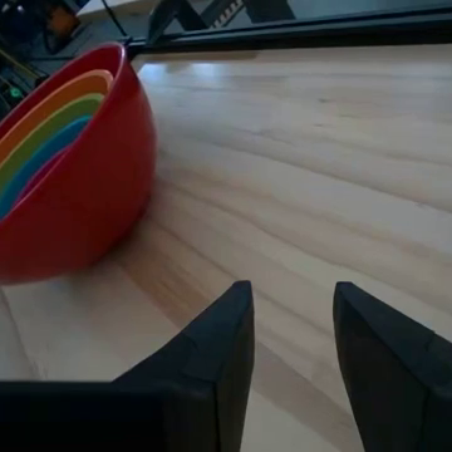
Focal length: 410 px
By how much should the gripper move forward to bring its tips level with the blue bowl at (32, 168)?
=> 32.3 cm
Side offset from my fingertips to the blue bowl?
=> 24.4 cm left
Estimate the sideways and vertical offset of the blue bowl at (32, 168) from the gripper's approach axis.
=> 24.4 cm left, 3.5 cm down
